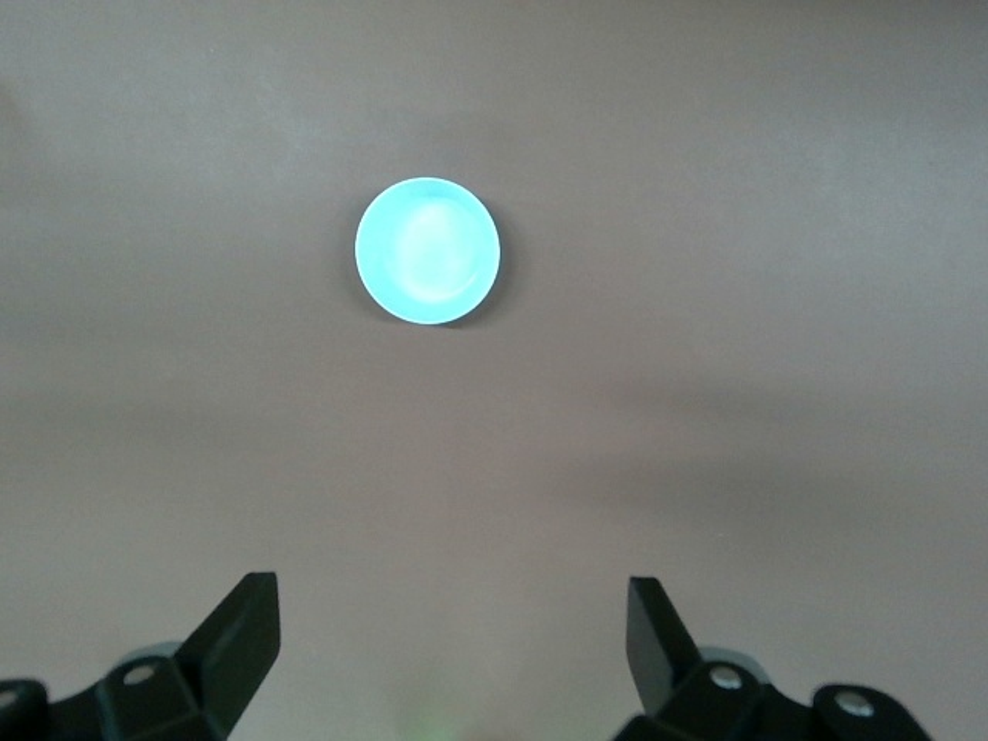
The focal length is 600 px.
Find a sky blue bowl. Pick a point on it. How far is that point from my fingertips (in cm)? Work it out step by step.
Where the fingertips would meet: at (458, 590), depth ≈ 16.4 cm
Sky blue bowl: at (426, 235), depth ≈ 53.3 cm
Forward = object depth - fingertip depth = 53.3 - 16.4 = 36.9 cm
Right of the fingertips ≈ -5.3 cm
Down from the fingertips ≈ -18.2 cm
Total distance = √(forward² + right² + down²) = √(36.9² + (-5.3)² + (-18.2)²) = 41.5 cm
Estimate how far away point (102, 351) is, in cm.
56.2
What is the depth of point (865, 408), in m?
0.56
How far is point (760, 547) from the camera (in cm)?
59.4
